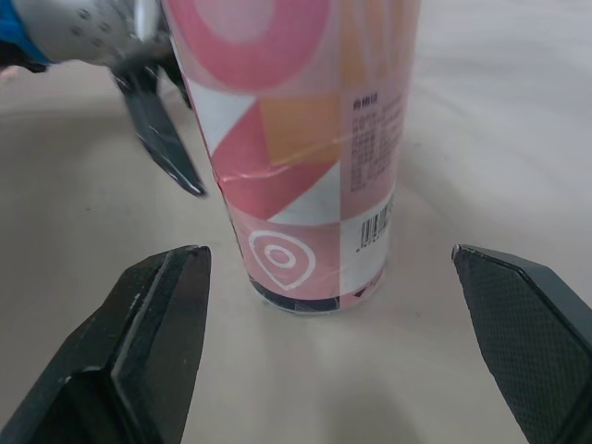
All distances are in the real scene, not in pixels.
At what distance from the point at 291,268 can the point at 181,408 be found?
2.31 inches

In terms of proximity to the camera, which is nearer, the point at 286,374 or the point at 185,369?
the point at 185,369

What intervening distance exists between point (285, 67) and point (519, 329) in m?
0.07

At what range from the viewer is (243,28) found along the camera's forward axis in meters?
0.07

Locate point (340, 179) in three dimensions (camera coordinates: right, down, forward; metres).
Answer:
(0.011, -0.012, 0.097)

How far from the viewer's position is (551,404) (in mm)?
65

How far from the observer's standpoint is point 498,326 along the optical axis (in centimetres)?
8.1

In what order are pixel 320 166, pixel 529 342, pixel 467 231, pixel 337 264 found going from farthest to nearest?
1. pixel 467 231
2. pixel 337 264
3. pixel 320 166
4. pixel 529 342

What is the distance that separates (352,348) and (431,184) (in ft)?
0.33

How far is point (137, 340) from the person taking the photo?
59mm

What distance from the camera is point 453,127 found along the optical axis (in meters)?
0.22

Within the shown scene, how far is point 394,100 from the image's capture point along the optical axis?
0.09 metres

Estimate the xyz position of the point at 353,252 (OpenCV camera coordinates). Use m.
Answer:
(0.018, 0.009, 0.121)

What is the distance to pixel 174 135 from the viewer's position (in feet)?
0.49

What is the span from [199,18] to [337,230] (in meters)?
0.07

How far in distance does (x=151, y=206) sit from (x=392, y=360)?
0.14 metres

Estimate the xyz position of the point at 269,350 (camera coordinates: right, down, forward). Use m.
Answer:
(-0.010, 0.045, 0.132)

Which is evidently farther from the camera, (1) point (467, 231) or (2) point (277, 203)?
(1) point (467, 231)

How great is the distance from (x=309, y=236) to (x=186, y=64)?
57mm

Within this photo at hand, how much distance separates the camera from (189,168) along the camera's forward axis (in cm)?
14.4

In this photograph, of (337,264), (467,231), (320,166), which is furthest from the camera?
(467,231)

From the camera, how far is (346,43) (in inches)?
2.87

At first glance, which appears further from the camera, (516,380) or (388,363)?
(388,363)
